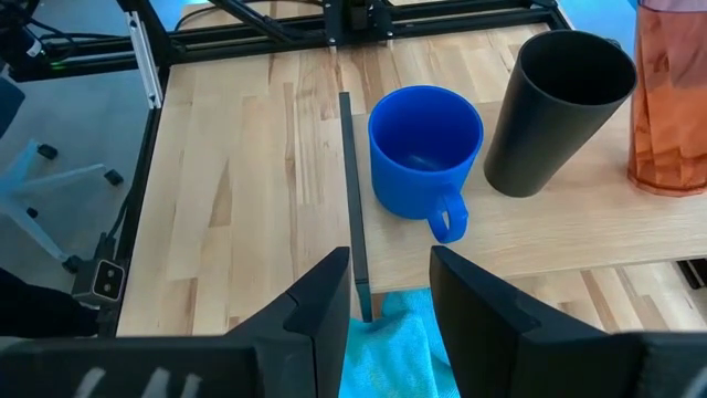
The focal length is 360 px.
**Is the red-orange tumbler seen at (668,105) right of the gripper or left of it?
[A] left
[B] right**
B

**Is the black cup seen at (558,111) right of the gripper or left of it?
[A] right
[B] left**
A

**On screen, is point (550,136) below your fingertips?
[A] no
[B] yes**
A

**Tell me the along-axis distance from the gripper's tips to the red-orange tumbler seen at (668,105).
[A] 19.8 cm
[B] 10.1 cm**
A

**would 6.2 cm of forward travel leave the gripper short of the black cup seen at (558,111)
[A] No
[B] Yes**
B

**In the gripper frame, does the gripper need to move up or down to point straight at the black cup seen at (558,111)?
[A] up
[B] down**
A

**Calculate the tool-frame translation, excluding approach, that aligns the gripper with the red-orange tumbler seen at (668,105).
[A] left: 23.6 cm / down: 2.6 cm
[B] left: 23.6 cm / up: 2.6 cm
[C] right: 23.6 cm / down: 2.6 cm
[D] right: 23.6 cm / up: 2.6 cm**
D

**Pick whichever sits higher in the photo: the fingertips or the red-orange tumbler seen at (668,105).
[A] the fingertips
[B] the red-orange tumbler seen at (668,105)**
B

